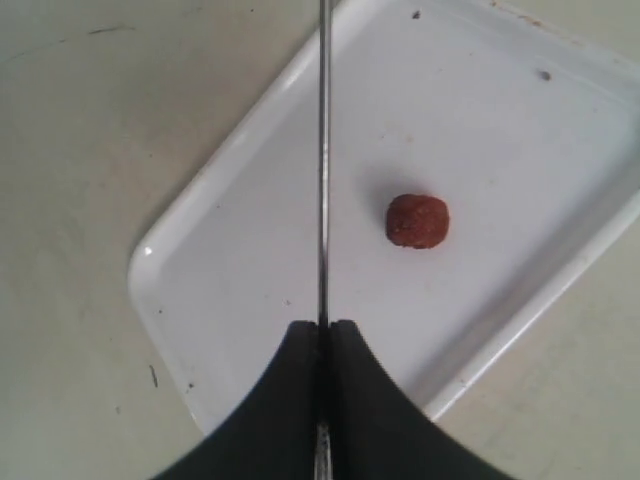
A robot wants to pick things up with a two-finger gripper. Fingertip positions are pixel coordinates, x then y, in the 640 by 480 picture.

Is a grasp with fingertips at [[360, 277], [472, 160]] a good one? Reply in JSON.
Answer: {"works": true}

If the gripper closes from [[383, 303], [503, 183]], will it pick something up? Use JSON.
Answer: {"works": false, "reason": "slips"}

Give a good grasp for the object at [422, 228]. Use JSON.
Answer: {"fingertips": [[373, 228], [476, 225]]}

